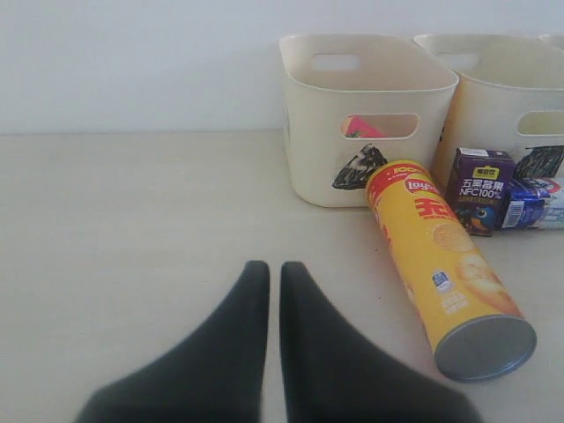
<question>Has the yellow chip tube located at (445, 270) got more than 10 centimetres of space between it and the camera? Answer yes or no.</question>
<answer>Yes.</answer>
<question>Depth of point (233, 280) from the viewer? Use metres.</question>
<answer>About 0.397 metres.</answer>
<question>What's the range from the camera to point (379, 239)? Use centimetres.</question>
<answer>About 45.1 centimetres.</answer>
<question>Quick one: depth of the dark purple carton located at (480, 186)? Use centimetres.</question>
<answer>About 43.3 centimetres.</answer>
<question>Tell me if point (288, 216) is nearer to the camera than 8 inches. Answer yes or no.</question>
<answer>No.</answer>
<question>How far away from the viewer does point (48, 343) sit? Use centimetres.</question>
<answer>About 33.8 centimetres.</answer>
